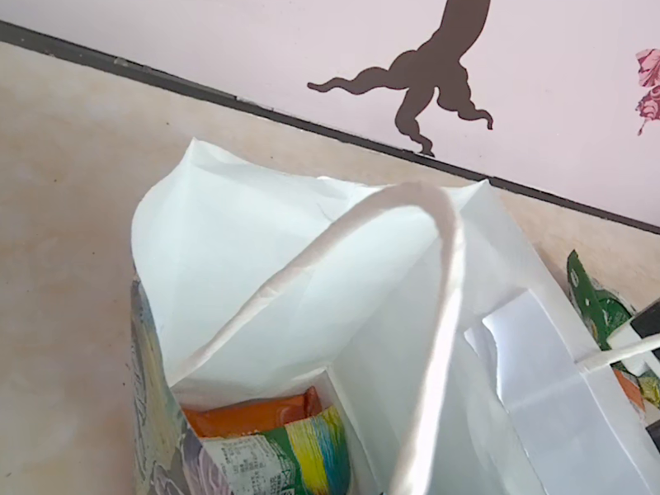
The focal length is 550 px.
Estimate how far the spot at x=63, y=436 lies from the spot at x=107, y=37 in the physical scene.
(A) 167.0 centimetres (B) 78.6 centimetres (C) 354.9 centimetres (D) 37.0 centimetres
(D)
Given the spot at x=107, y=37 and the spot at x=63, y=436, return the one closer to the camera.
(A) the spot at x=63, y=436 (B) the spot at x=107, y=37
(A)
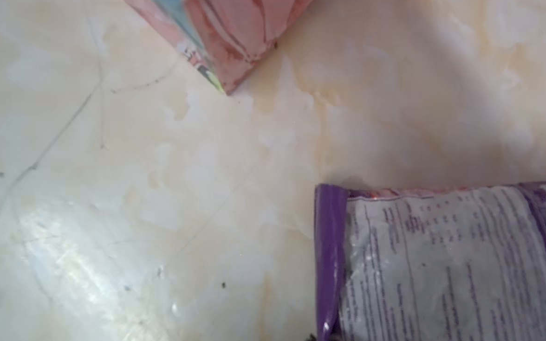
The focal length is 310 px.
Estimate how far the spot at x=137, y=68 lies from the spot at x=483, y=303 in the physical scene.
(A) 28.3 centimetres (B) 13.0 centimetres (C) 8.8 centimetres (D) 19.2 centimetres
(B)
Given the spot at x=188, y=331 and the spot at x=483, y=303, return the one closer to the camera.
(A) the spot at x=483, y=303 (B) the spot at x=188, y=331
(A)
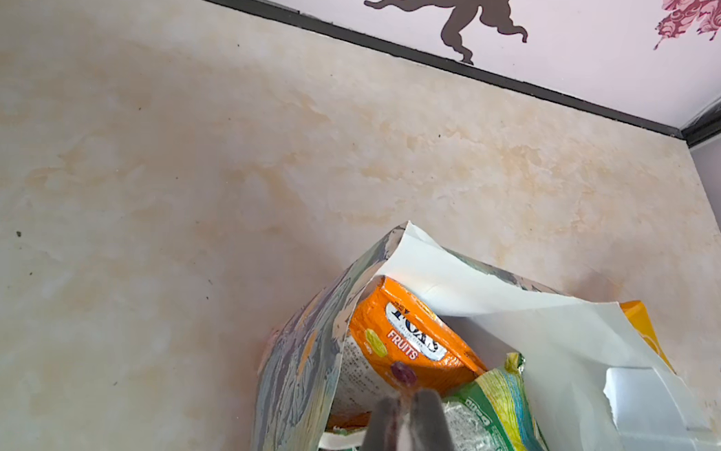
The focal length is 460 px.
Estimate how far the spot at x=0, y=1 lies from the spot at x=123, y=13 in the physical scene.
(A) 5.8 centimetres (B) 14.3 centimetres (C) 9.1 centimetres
(C)
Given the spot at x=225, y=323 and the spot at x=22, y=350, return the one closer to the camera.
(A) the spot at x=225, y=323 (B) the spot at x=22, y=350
(B)
